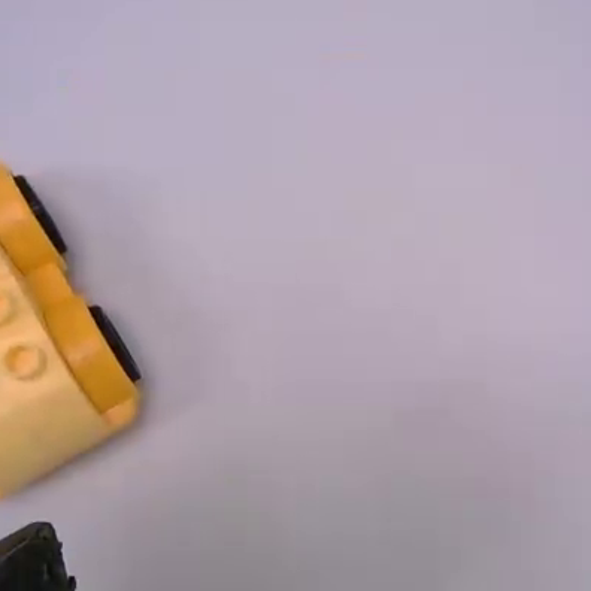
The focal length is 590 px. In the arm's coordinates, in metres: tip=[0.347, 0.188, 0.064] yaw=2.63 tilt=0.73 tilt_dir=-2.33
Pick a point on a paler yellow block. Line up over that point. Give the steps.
Paler yellow block: pixel (20, 376)
Spot straight below the gripper: (285, 520)
Error right in the image ≈ -0.073 m
Error up in the image ≈ 0.038 m
Image right, in the arm's axes = (cos(yaw), sin(yaw)) = (cos(2.63), sin(2.63)) = (-0.872, 0.490)
Image up, in the arm's axes = (-sin(yaw), cos(yaw)) = (-0.490, -0.872)
Move = error right * image right + error up * image up = -0.073 * (-0.872, 0.490) + 0.038 * (-0.490, -0.872) = (0.045, -0.069) m
Goal = tip + move = (0.347, 0.188) + (0.045, -0.069) = (0.392, 0.119) m
Length of the move = sqrt(0.045^2 + (-0.069)^2) = 0.082 m
Lined up to begin with (within 0.02 m)? 0.082 >= 0.02, so no
